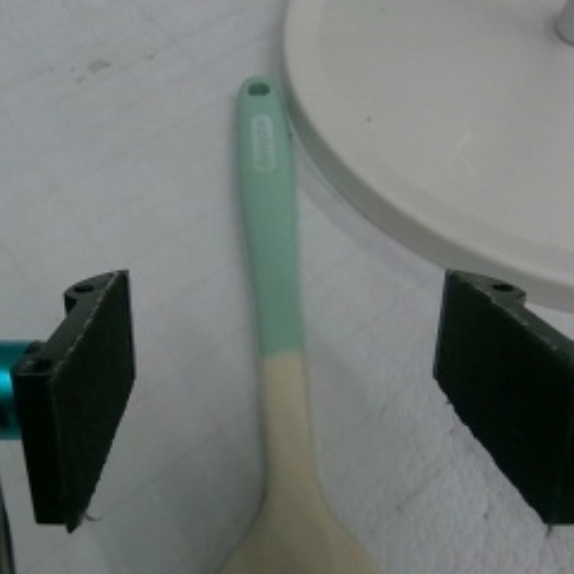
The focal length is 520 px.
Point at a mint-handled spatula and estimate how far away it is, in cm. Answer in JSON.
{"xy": [297, 544], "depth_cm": 11.7}
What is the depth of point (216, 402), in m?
0.137
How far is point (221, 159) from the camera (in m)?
0.176
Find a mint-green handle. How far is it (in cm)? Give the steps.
Location: (264, 168)
Edge pixels: (244, 217), (296, 214)
Apparent size = sqrt((296 - 244)^2 + (217 - 214)^2) = 52 px
Actual size: about 1.6 cm
Depth = focal length * actual size / apparent size = 520 * 1.6 / 52 = 16.0 cm
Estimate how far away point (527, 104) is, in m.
0.166
